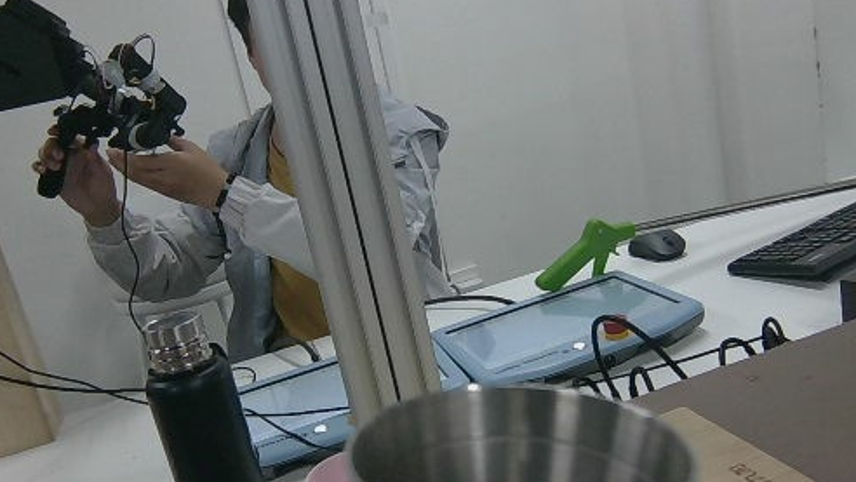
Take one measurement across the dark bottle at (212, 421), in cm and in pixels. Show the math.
Physical size: about 6.6 cm
Edges: (162, 439), (241, 412)
Apparent size = sqrt((241 - 162)^2 + (439 - 412)^2) = 83 px
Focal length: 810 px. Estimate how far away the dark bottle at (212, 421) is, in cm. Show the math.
Depth = focal length * physical size / apparent size = 810 * 6.6 / 83 = 64.4 cm
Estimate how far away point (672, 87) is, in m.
2.584
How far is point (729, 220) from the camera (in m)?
1.423
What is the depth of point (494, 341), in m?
1.026
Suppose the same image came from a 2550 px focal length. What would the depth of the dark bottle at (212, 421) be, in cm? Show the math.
Depth = focal length * physical size / apparent size = 2550 * 6.6 / 83 = 202.8 cm
